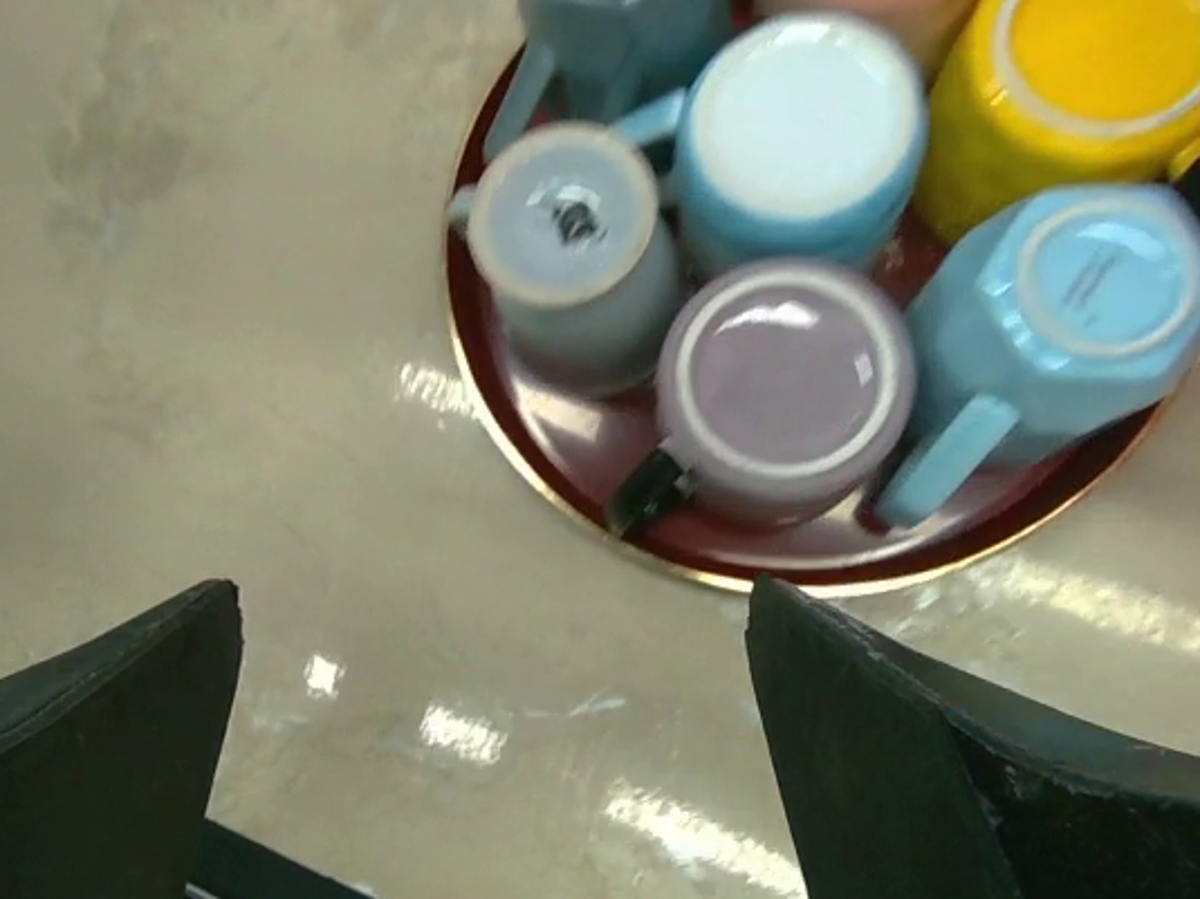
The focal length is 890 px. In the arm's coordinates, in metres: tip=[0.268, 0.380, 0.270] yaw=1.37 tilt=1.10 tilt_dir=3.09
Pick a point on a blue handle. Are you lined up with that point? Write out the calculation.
Blue handle: at (947, 458)
Where the gripper would land if lowered straight down: (649, 647)
Gap right in the picture ≈ 0.108 m
Gap up in the picture ≈ 0.059 m
Picture right, in the arm's axes = (cos(yaw), sin(yaw)) = (cos(1.37), sin(1.37)) = (0.199, 0.980)
Picture up, in the arm's axes = (-sin(yaw), cos(yaw)) = (-0.980, 0.199)
Move = gap right × picture right + gap up × picture up = 0.108 × (0.199, 0.980) + 0.059 × (-0.980, 0.199) = (-0.036, 0.118) m
New position = tip + move = (0.268, 0.380) + (-0.036, 0.118) = (0.232, 0.498) m
Length of the move = √((-0.036)² + 0.118²) = 0.123 m
Lined up (within 0.02 m)? 0.123 ≥ 0.02, so no
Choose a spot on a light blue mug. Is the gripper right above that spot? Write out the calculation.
Light blue mug: at (799, 133)
Where the gripper would land if lowered straight down: (649, 647)
Gap right in the picture ≈ 0.066 m
Gap up in the picture ≈ 0.167 m
Picture right, in the arm's axes = (cos(yaw), sin(yaw)) = (cos(1.37), sin(1.37)) = (0.199, 0.980)
Picture up, in the arm's axes = (-sin(yaw), cos(yaw)) = (-0.980, 0.199)
Move = gap right × picture right + gap up × picture up = 0.066 × (0.199, 0.980) + 0.167 × (-0.980, 0.199) = (-0.151, 0.098) m
New position = tip + move = (0.268, 0.380) + (-0.151, 0.098) = (0.117, 0.478) m
Length of the move = √((-0.151)² + 0.098²) = 0.180 m
Lined up (within 0.02 m)? 0.180 ≥ 0.02, so no
